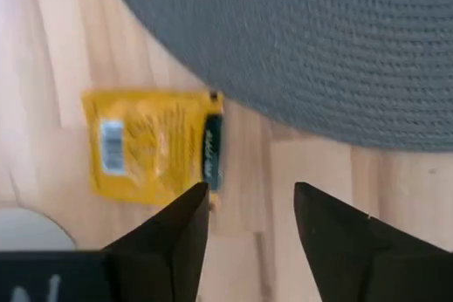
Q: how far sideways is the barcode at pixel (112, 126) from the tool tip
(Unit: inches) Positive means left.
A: 2.8
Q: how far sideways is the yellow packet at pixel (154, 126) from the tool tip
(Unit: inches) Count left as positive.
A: 1.9
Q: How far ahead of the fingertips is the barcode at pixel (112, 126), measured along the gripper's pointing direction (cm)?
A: 4.7
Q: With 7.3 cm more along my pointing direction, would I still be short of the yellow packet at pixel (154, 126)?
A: nope
